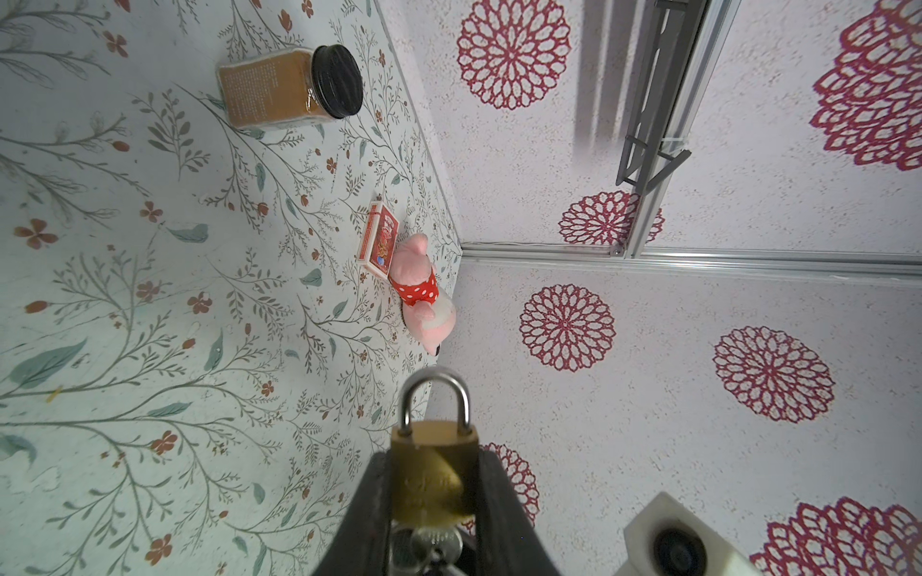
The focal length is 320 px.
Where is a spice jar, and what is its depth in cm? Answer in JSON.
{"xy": [293, 87], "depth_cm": 22.7}
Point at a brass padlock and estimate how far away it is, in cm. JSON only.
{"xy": [433, 447], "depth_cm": 8.8}
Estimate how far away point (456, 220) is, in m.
0.852
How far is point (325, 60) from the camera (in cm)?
21.9
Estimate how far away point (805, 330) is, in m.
0.611
